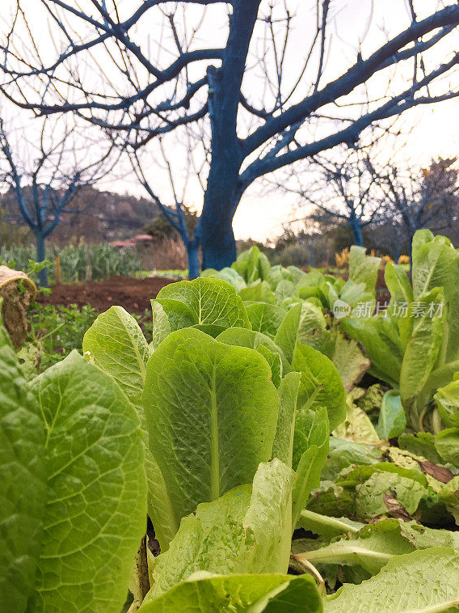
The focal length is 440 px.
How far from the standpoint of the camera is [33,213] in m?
12.4

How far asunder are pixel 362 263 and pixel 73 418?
6.23 ft

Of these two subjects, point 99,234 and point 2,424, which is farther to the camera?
point 99,234

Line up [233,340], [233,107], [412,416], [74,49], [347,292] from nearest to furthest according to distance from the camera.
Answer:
[233,340], [412,416], [347,292], [74,49], [233,107]

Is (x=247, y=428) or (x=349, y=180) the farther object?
(x=349, y=180)

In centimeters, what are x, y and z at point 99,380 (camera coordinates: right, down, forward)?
(-9, 5, 29)

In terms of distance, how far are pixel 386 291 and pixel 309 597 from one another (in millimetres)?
5155

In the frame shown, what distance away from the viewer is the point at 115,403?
29 centimetres

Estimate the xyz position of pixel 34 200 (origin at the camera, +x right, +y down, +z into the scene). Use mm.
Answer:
(-4373, -2382, 9944)

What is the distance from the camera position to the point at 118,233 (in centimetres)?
2926

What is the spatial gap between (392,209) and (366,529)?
38.5 feet

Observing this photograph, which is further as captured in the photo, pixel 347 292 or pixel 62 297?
pixel 62 297

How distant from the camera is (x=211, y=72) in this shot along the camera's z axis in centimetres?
657

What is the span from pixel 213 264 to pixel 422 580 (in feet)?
21.6

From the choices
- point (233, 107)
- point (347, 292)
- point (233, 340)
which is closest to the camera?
point (233, 340)

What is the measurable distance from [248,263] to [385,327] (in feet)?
3.10

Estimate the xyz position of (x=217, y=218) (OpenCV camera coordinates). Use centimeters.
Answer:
(-18, -137, 689)

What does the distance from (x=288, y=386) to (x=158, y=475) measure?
0.17 m

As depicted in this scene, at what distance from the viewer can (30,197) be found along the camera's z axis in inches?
622

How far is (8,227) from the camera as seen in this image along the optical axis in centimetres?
1811

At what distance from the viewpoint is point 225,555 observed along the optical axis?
370mm

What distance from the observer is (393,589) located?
47 cm

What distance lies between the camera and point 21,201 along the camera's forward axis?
9623 millimetres
